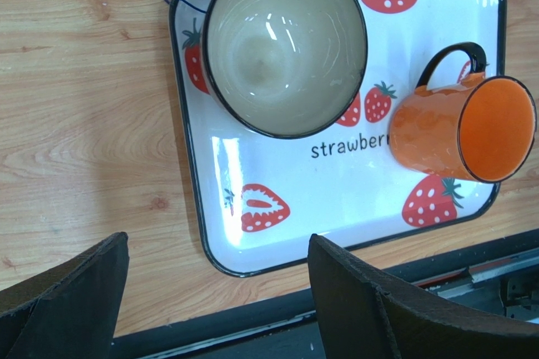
After spinning the image half a turn, is the orange mug on the right-hand side?
no
Looking at a transparency of this image from the side where it reads correctly, is the orange mug to the right or left?
right
